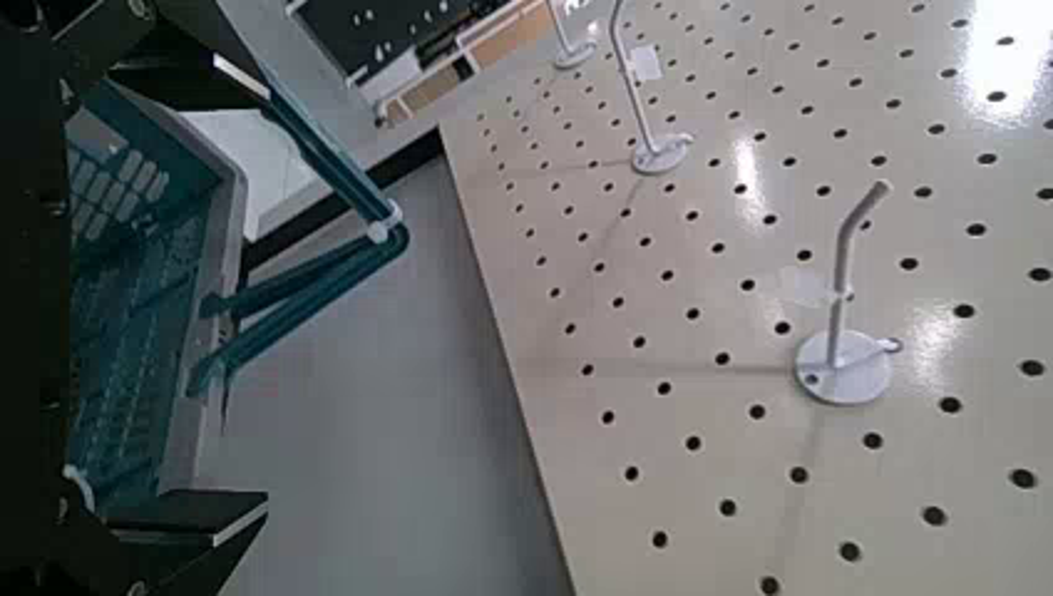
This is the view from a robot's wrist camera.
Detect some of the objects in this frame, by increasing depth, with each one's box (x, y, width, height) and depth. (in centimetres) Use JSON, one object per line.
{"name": "white metal hook", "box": [795, 181, 107, 224], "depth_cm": 21.0}
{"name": "beige perforated board", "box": [442, 0, 611, 596], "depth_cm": 26.3}
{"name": "white metal hook", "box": [608, 0, 85, 174], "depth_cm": 33.2}
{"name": "white metal hook", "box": [544, 0, 52, 70], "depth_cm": 45.3}

